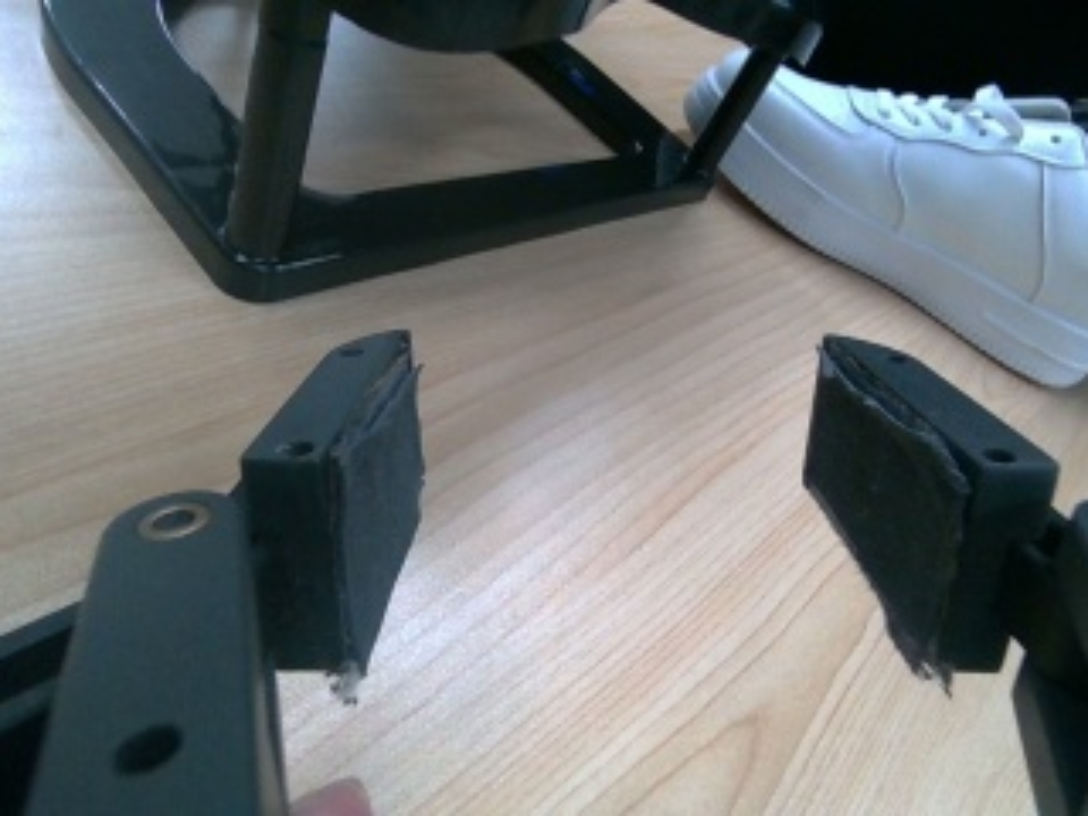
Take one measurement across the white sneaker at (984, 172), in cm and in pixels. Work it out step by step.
Actual span ≈ 12.7 cm
Opposite edges: (908, 297), (1029, 100)
Span in the image = √((1029 - 908)² + (297 - 100)²) = 231 px
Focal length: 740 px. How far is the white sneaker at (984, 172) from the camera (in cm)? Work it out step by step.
Distance from the camera = focal length · actual span / span in the image = 740 · 12.7 / 231 = 40.7 cm
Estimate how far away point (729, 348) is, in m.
0.309
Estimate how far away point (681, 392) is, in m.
0.275
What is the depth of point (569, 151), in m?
0.362
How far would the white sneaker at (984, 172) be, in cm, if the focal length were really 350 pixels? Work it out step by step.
Distance from the camera = focal length · actual span / span in the image = 350 · 12.7 / 231 = 19.2 cm
